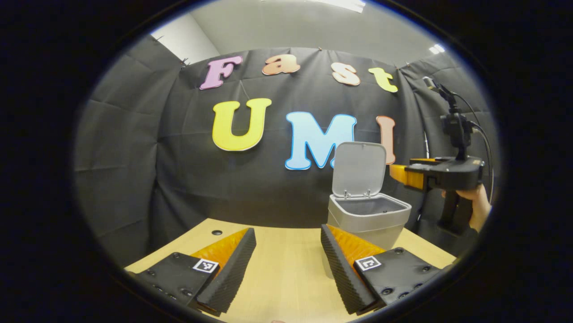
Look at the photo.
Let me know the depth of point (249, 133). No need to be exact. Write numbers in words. Twenty-nine inches.
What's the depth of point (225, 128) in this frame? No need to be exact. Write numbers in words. Twenty-nine inches.
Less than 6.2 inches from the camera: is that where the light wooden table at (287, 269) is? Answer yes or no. No.
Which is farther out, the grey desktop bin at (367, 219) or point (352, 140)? Point (352, 140).
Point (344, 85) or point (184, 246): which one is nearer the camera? Point (184, 246).
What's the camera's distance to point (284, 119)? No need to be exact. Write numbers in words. Twenty-nine inches.
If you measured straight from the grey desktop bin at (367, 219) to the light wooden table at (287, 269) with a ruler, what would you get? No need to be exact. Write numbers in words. Fourteen inches.
